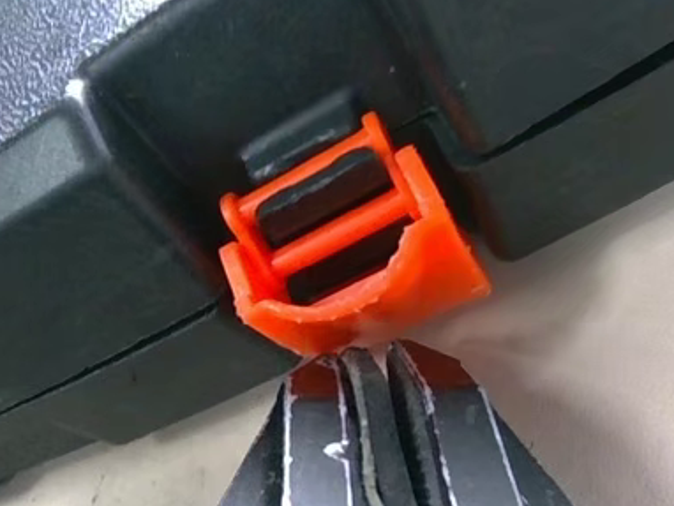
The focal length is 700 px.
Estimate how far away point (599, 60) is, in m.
0.080
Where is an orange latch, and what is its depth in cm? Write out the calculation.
Pixel: (429, 272)
Endpoints: (237, 308), (439, 196)
Apparent span = sqrt((439 - 237)^2 + (308 - 196)^2) = 231 px
True span: about 2.7 cm
Distance = focal length * true span / apparent span = 700 * 2.7 / 231 = 8.2 cm
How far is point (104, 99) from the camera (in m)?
0.084
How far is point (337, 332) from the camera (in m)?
0.086
